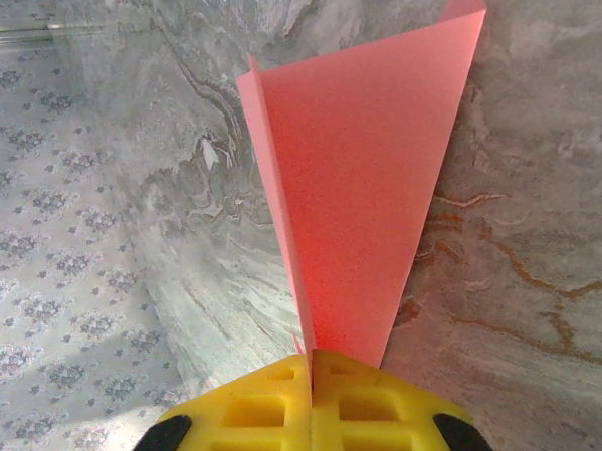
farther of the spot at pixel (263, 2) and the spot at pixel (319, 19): The spot at pixel (263, 2).
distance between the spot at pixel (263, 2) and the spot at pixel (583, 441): 158 millimeters.
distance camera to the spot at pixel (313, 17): 118 millimeters.
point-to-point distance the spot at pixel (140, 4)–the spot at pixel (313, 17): 182 millimeters.
